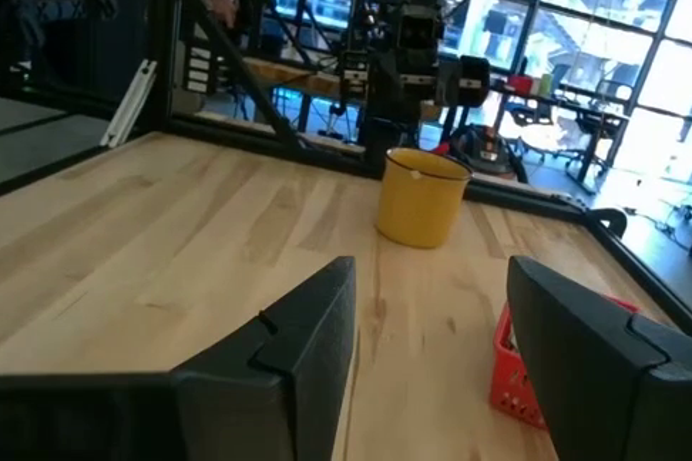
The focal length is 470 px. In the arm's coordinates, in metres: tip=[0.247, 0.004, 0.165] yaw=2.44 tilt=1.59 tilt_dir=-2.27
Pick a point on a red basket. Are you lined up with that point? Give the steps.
Red basket: pixel (513, 399)
Spot straight below the gripper: below the picture
Error right in the picture ~ 0.104 m
Error up in the picture ~ 0.162 m
Picture right, in the arm's axes = (cos(yaw), sin(yaw)) = (cos(2.44), sin(2.44)) = (-0.764, 0.645)
Picture up, in the arm's axes = (-sin(yaw), cos(yaw)) = (-0.645, -0.764)
Move = error right * picture right + error up * picture up = 0.104 * (-0.764, 0.645) + 0.162 * (-0.645, -0.764) = (-0.184, -0.057) m
New position = tip + move = (0.247, 0.004) + (-0.184, -0.057) = (0.063, -0.053) m
Distance to move = sqrt((-0.184)**2 + (-0.057)**2) = 0.193 m
Lined up (within 0.02 m)? 0.193 >= 0.02, so no
